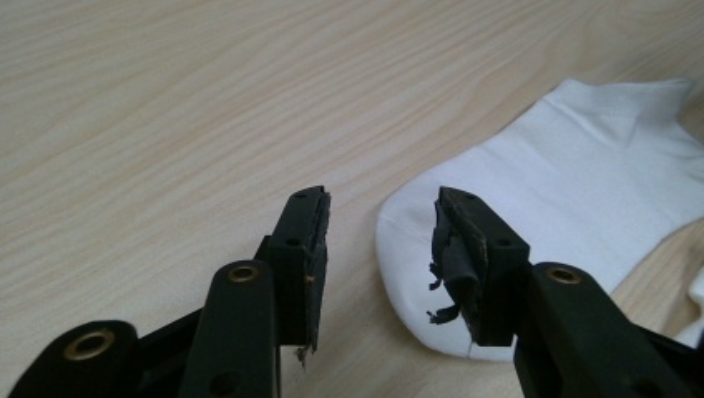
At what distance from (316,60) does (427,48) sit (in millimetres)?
67

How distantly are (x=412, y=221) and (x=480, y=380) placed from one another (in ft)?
0.20

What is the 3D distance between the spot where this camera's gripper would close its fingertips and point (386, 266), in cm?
3.0

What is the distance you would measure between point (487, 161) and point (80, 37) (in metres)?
0.22

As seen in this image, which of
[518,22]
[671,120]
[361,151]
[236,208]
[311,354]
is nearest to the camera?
[311,354]

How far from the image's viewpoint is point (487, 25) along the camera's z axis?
0.23 meters

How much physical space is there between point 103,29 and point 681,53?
1.150 feet

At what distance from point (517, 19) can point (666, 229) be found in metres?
0.16

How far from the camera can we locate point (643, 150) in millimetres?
182

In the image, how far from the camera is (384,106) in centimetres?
18.4

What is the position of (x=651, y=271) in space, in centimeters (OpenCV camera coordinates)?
(12.4, 3.0, 14.7)

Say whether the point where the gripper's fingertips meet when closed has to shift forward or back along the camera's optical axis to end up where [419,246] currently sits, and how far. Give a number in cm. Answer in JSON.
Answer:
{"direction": "forward", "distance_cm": 2.3}

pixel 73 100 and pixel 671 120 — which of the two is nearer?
pixel 73 100

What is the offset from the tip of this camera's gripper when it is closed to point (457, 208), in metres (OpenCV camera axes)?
(0.017, -0.004, -0.020)

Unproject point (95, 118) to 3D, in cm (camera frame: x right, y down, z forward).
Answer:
(-11.8, -3.7, 16.5)

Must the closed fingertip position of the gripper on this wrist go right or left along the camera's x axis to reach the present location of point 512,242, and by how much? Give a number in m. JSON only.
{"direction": "right", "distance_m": 0.023}

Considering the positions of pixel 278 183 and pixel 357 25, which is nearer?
pixel 278 183

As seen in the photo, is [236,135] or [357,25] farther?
[357,25]

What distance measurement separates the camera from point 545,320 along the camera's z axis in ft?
0.21

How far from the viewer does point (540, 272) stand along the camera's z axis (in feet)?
0.23

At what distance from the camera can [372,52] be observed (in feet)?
0.68

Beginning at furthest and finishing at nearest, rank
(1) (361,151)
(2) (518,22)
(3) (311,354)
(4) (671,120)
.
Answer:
(2) (518,22), (4) (671,120), (1) (361,151), (3) (311,354)

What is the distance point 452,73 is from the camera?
202mm

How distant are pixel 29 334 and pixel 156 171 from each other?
0.231ft

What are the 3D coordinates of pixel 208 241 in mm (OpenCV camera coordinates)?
(-55, 17, 138)

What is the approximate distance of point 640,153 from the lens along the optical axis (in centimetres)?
18.1

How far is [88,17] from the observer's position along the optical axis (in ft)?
0.67
